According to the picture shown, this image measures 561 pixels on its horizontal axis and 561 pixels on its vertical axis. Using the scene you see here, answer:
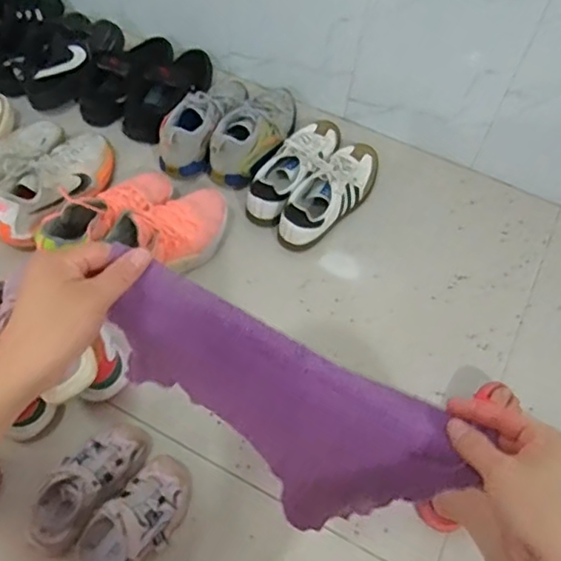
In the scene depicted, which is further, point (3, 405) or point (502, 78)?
point (502, 78)

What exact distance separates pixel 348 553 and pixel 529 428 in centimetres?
56.6

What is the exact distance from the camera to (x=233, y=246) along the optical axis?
1.183 metres

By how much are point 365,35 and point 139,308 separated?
98.0 centimetres

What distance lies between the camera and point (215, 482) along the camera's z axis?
92.0 centimetres

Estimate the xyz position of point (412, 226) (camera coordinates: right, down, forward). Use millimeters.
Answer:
(279, -113, 1245)

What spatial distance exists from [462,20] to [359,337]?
62.4 cm

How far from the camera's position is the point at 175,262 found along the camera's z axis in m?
1.082

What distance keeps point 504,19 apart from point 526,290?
20.13 inches

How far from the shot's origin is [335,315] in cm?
111.5

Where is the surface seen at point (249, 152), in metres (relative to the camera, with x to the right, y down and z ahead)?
(-0.066, -0.267, 1.233)

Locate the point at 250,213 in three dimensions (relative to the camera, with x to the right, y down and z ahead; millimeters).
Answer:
(-60, -134, 1185)

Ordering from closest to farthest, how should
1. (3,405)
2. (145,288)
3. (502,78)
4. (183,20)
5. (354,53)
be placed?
(3,405)
(145,288)
(502,78)
(354,53)
(183,20)

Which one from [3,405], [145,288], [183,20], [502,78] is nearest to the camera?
[3,405]

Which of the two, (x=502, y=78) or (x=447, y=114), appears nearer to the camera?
(x=502, y=78)

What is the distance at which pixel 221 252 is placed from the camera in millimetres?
1178

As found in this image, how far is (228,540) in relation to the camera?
877 millimetres

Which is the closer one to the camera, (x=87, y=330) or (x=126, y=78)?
(x=87, y=330)

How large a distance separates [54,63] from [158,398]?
0.855 meters

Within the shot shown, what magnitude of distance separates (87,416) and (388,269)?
0.624 metres

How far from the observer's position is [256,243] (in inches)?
46.49

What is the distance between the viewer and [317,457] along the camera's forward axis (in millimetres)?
511

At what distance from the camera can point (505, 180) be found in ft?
4.431
